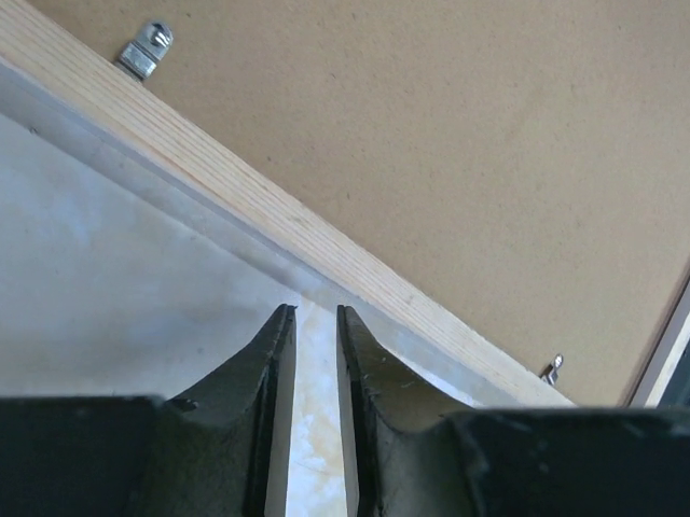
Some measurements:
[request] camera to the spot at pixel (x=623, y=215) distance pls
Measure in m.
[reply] 0.259 m, roughly.
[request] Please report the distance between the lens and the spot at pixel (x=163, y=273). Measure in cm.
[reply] It's roughly 14.1 cm from the lens.
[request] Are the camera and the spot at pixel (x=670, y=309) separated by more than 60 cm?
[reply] No
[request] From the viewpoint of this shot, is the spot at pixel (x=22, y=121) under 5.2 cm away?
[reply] No
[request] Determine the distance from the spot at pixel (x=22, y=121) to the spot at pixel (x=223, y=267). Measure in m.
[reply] Best guess: 0.069 m.
